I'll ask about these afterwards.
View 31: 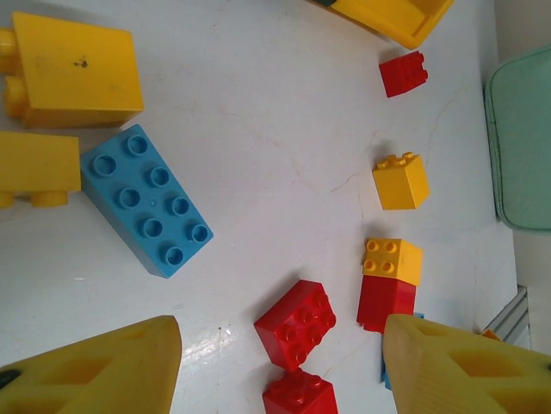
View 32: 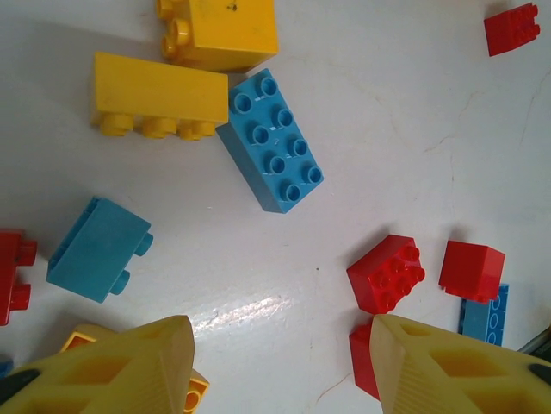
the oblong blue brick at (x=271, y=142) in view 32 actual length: 6.1 centimeters
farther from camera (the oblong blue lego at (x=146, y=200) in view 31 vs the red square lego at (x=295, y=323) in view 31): The red square lego
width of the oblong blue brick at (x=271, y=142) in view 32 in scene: 3.6 centimeters
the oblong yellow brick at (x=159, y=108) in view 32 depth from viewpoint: 12.2 centimeters
